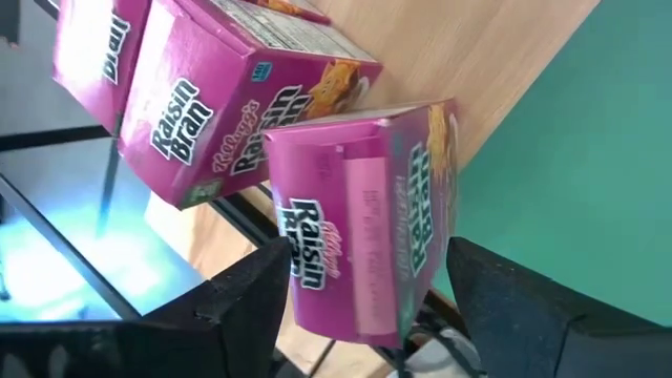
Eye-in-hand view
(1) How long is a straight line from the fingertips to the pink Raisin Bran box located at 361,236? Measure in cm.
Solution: Approximately 1.5cm.
